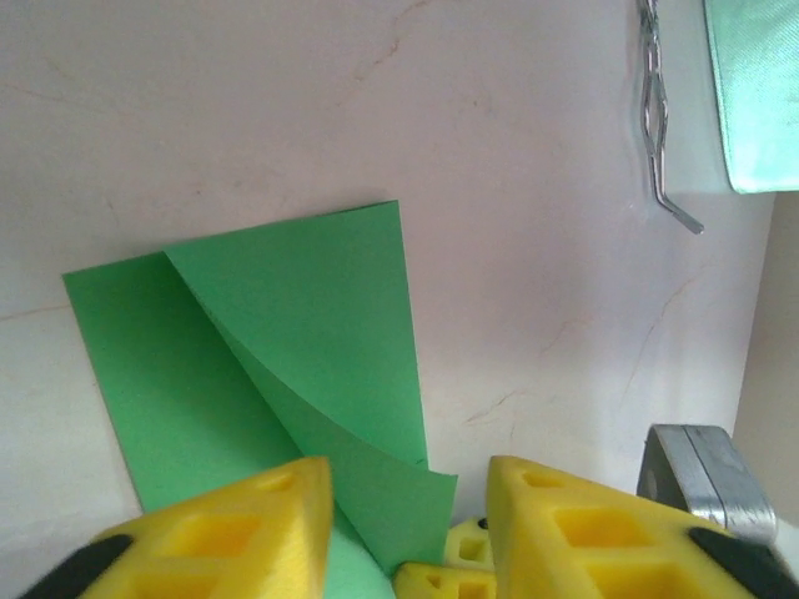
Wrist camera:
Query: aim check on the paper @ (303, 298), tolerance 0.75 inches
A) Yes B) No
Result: B
